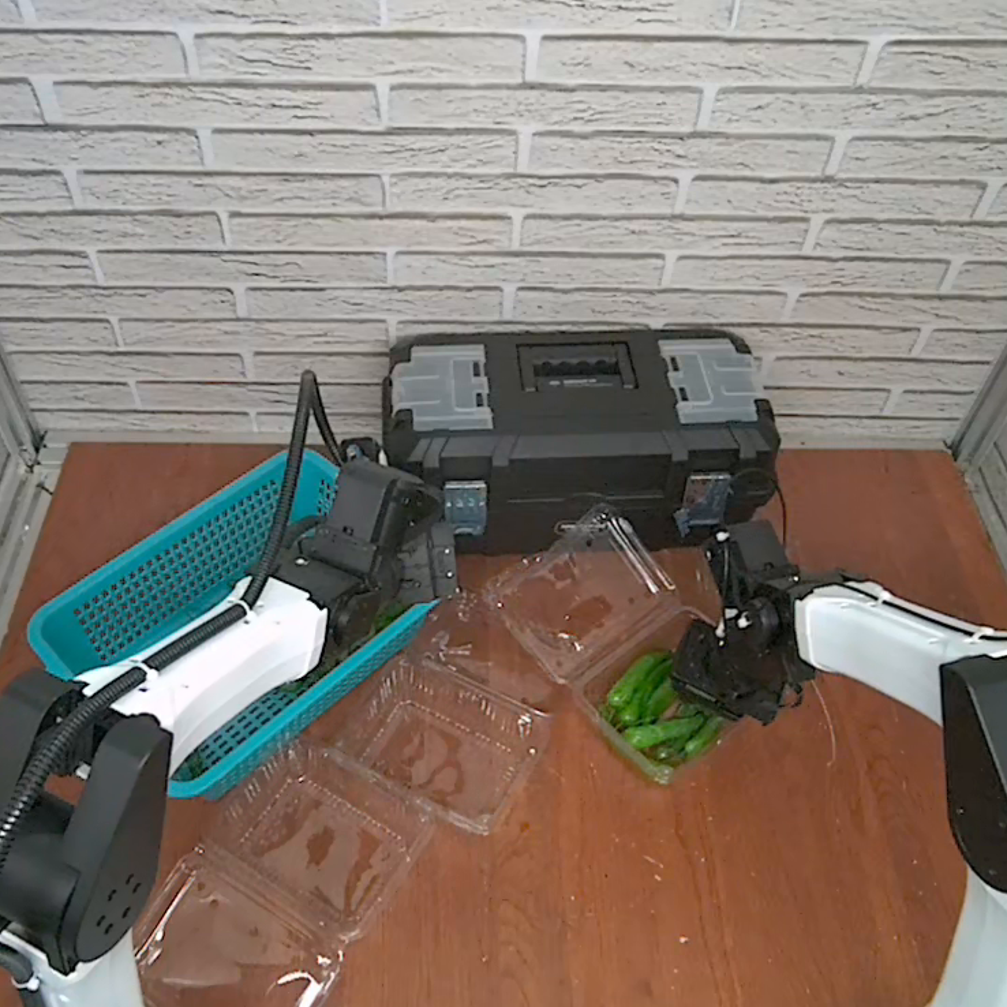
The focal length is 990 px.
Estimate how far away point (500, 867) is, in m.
0.90
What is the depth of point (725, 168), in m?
1.00
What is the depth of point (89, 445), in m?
1.23
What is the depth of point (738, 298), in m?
1.12
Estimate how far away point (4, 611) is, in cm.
109.2
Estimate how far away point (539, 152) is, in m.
0.98
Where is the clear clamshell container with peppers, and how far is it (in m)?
(261, 913), 0.834 m
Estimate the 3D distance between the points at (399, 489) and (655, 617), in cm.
38.9
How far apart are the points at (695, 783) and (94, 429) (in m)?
0.85
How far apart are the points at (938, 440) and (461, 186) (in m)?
0.71
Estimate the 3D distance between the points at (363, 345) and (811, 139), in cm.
52.1
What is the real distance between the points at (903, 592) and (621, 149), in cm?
57.2
